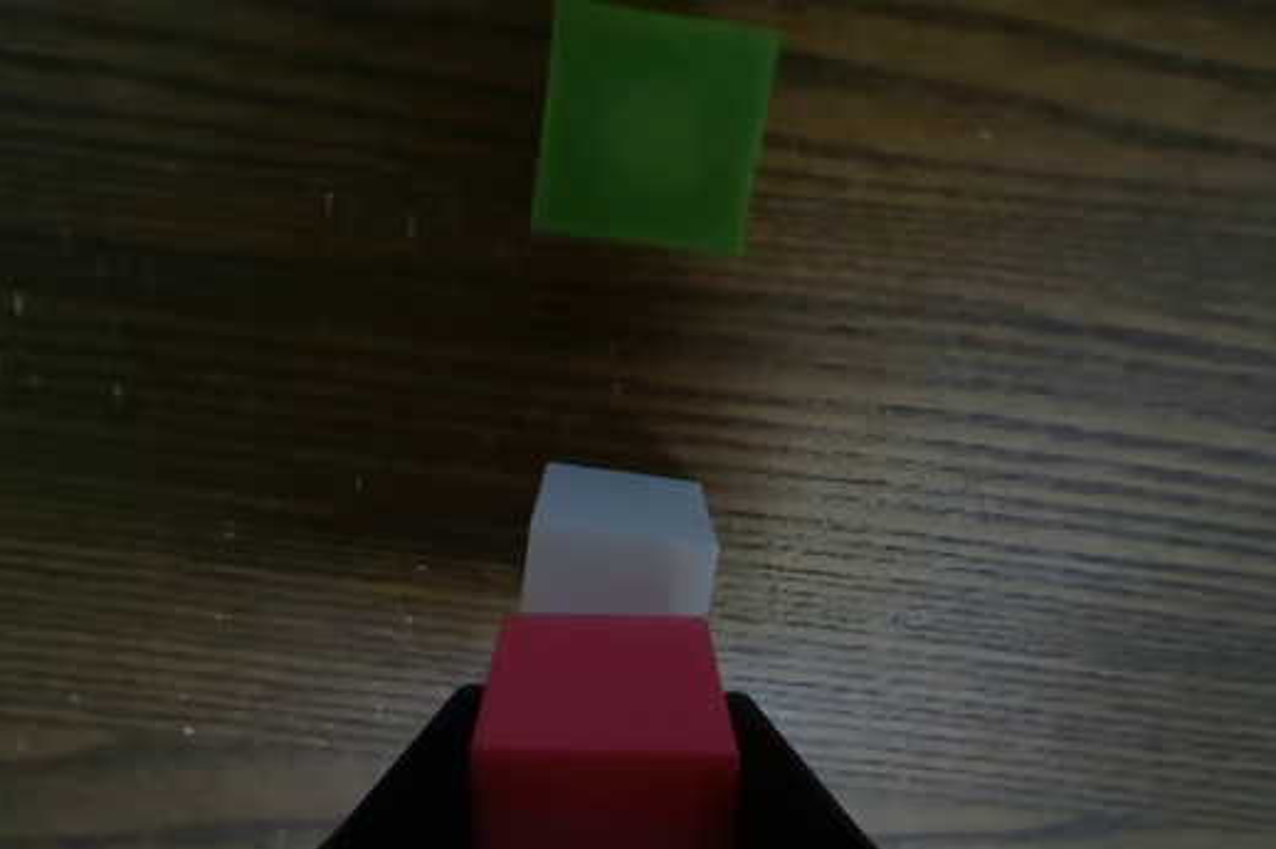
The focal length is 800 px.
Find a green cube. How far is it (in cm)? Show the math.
Position in the image: (655, 124)
Endpoints: (545, 114), (760, 141)
Span in the image = √((760 - 545)² + (141 - 114)²) = 217 px
Actual span ≈ 2.5 cm
Distance = focal length × actual span / span in the image = 800 × 2.5 / 217 = 9.2 cm
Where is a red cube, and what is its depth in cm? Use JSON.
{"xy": [608, 766], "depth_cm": 7.7}
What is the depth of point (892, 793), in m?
0.147
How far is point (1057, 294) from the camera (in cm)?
12.3
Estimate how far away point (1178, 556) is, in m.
0.134
